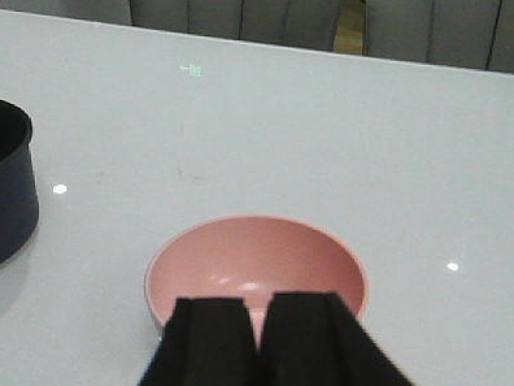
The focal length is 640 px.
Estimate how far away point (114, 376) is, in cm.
39.1
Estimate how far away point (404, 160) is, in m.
0.638
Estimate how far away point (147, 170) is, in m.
0.611
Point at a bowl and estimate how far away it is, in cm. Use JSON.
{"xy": [251, 257], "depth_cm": 44.0}
